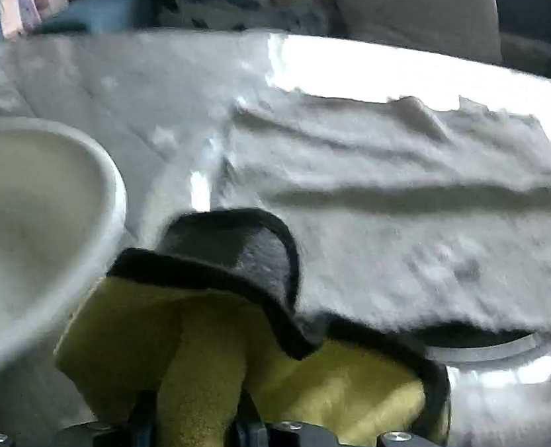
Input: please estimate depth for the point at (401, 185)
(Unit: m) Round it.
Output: about 0.31 m
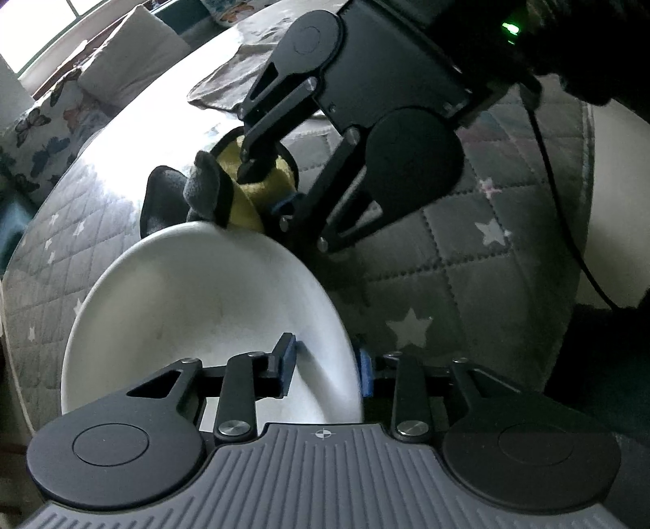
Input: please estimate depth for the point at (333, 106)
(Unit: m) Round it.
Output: about 0.13 m
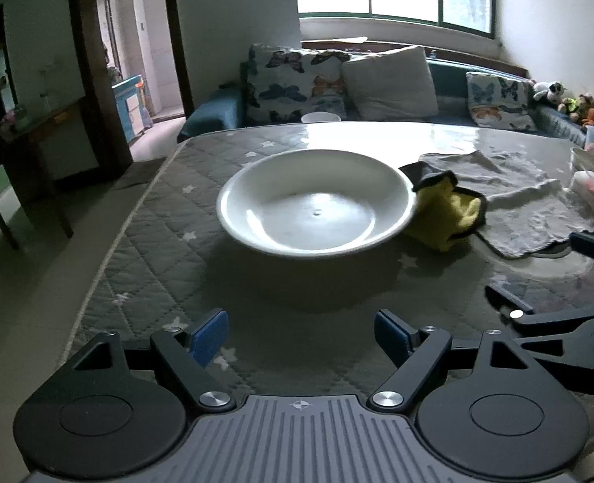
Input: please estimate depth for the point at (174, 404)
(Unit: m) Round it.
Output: about 0.06 m
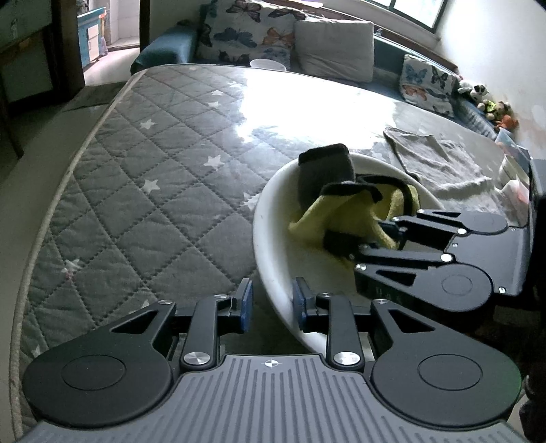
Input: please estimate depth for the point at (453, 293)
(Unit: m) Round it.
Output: about 0.10 m
